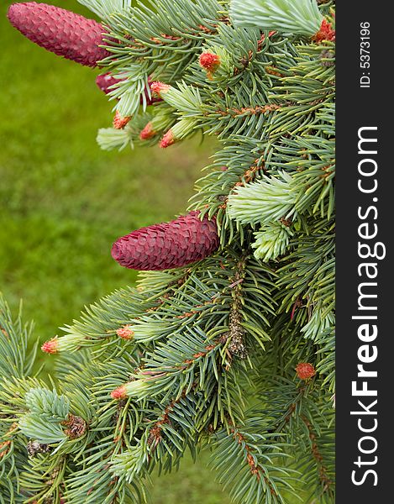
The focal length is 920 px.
I'd like the real length of the young pine cone at pixel (167, 244), please.
roughly 2 inches
What's the distance to the young pine cone at pixel (167, 244) from the camera position?
roughly 18 inches
teleop here, will the young pine cone at pixel (167, 244) fit between the pads at 0.4 inches open?
no
